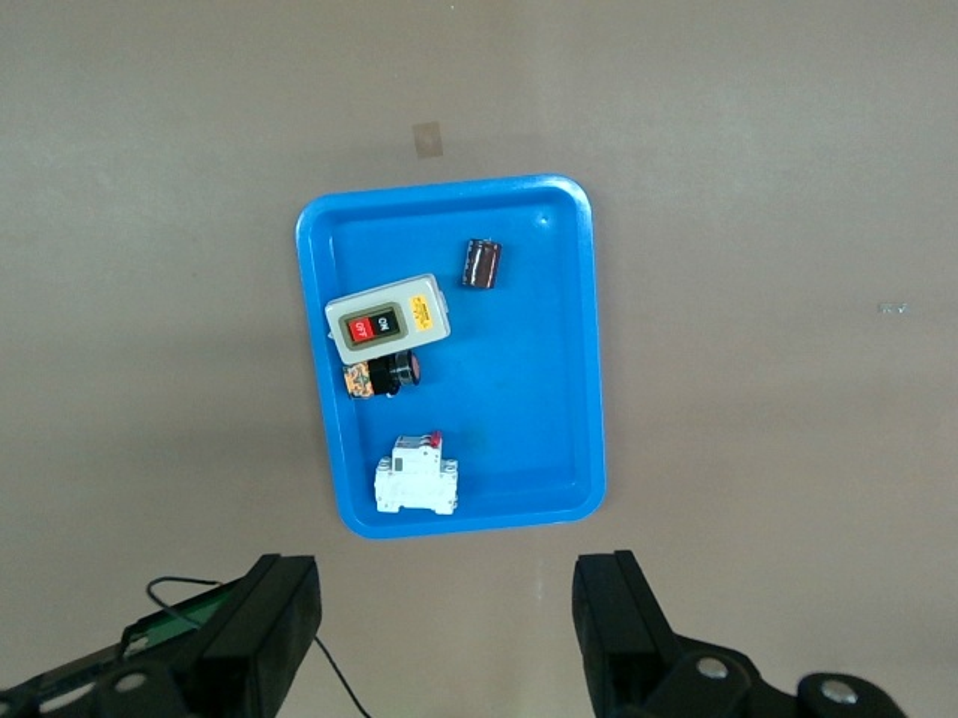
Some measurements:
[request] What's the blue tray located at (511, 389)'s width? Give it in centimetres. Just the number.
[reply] 26.1
